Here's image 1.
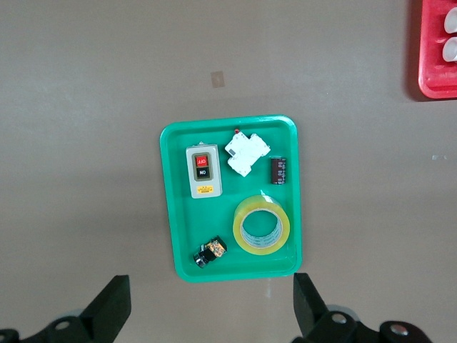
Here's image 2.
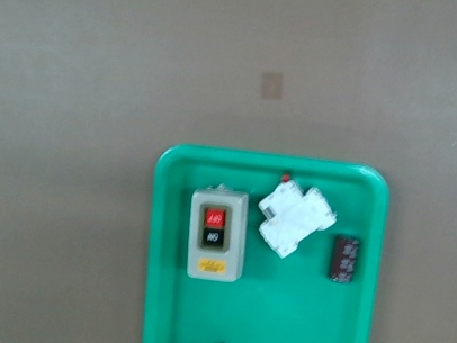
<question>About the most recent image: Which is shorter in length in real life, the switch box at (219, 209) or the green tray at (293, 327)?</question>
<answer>the switch box</answer>
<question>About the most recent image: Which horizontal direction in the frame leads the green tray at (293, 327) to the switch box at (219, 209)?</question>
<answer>left</answer>
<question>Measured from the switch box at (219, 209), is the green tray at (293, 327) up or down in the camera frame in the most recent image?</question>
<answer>down</answer>
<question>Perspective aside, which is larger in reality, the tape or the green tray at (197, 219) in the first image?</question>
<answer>the green tray</answer>
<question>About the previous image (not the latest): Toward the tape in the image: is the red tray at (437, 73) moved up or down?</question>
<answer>down</answer>
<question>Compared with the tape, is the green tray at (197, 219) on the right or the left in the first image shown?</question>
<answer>left</answer>
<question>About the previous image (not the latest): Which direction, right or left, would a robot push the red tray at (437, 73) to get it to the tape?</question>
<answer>left</answer>
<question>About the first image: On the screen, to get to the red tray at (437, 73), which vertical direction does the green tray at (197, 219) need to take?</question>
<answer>up</answer>
